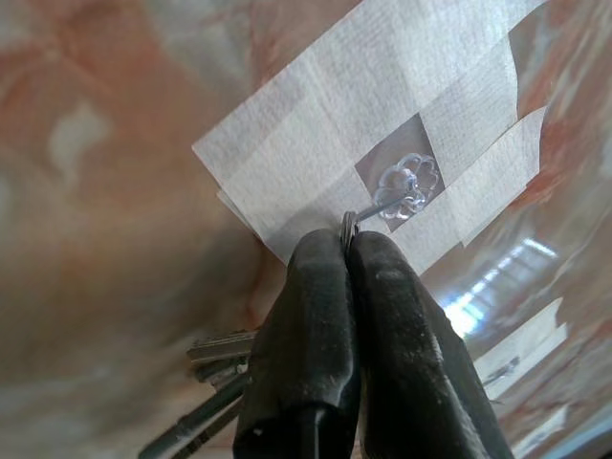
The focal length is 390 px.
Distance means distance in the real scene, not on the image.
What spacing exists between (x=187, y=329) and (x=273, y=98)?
72 mm

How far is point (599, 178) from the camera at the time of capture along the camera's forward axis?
183 mm

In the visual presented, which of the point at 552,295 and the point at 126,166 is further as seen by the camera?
the point at 552,295

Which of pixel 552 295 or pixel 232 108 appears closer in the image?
pixel 232 108

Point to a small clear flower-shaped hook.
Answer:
(406, 186)

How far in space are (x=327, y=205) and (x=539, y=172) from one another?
0.333ft

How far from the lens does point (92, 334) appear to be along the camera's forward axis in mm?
103

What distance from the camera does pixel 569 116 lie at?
149 mm

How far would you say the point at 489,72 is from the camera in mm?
118

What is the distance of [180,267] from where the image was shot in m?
0.104

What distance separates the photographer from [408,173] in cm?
12.4

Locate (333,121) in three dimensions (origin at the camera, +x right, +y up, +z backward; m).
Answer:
(0.008, 0.028, -0.103)

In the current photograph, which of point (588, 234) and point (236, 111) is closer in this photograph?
point (236, 111)

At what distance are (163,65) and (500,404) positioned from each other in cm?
31.4

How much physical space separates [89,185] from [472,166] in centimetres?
12.0

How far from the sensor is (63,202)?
8.4 centimetres

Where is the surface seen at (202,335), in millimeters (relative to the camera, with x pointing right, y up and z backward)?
(-32, -34, -120)

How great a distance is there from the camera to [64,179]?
82 mm
